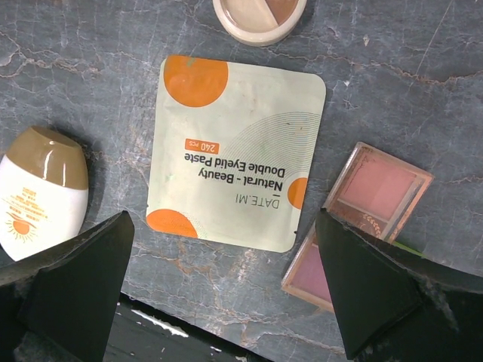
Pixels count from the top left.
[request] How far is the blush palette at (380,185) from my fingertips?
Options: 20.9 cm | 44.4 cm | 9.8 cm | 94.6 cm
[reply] 9.8 cm
